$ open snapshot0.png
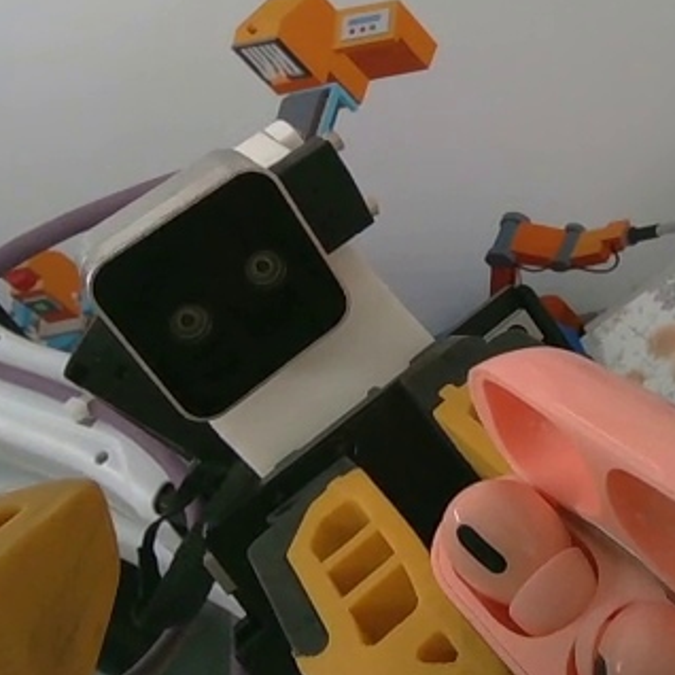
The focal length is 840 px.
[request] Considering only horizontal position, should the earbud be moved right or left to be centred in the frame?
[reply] Left
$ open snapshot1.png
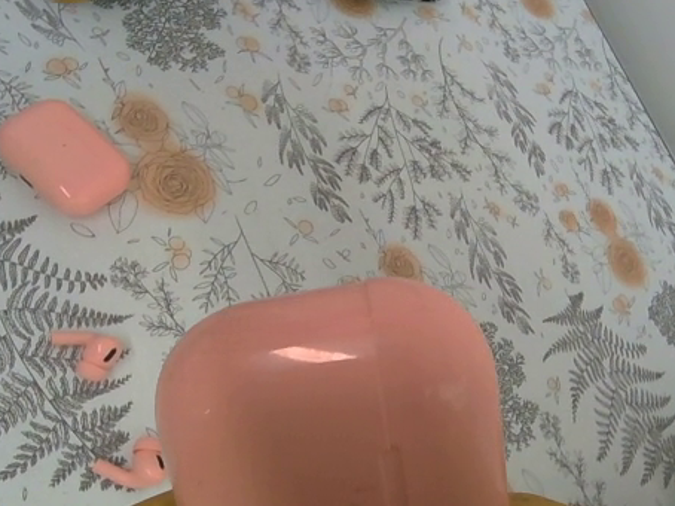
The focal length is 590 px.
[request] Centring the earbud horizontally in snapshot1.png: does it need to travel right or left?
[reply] Right
